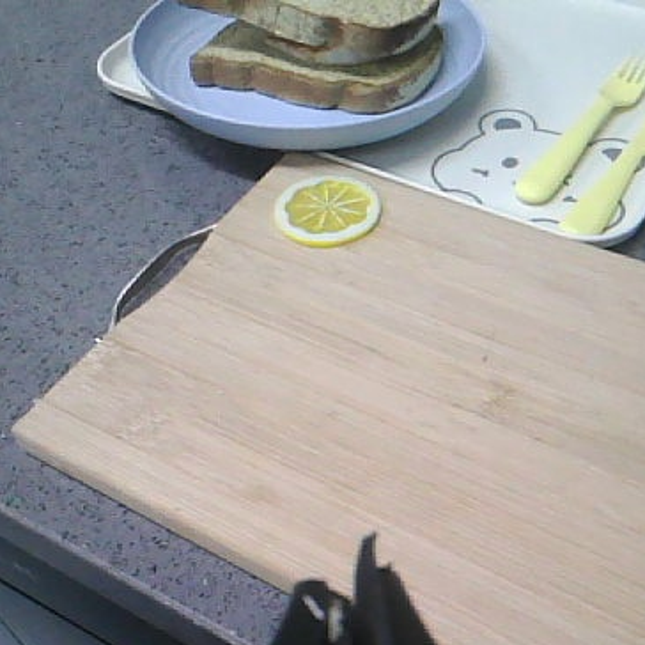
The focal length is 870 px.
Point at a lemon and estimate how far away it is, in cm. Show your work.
Position in the image: (321, 211)
Opposite edges: (275, 211), (380, 211)
Size in the image = 380 - 275 = 105 px
Actual size: about 5.7 cm
Depth = focal length * actual size / size in the image = 870 * 5.7 / 105 = 47.2 cm
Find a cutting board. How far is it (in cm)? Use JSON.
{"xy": [592, 447], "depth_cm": 37.3}
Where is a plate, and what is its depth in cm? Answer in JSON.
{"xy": [170, 31], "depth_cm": 58.2}
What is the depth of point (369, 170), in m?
0.500
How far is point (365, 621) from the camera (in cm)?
9.8
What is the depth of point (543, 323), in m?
0.420
